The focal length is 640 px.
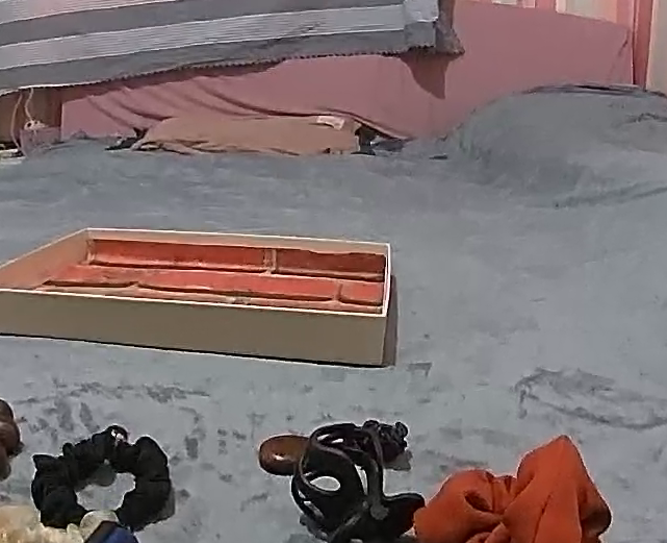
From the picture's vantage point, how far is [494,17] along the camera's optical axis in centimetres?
205.5

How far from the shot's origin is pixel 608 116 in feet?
5.55

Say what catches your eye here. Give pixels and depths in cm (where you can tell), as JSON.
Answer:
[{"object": "orange scrunchie", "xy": [515, 522], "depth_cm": 19.2}, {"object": "tray", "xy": [183, 294]}]

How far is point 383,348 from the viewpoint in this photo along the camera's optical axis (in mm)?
455

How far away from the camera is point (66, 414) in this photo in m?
0.33

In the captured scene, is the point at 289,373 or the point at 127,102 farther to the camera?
the point at 127,102

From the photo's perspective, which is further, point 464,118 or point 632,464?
point 464,118

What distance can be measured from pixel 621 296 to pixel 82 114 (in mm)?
2006

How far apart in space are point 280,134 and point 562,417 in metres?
1.67

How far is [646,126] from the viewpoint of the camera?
5.284 feet

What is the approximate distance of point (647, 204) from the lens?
76.2 cm

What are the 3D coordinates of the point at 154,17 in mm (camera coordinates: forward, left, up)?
(1994, 610, 859)

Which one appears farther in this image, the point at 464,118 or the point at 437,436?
the point at 464,118

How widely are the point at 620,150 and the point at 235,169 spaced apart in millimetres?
799

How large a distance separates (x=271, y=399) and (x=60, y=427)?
124 mm

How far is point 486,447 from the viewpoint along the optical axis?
0.32 m

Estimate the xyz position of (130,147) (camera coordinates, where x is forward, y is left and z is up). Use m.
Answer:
(1.860, 0.614, 0.381)

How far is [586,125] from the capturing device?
164.6 cm
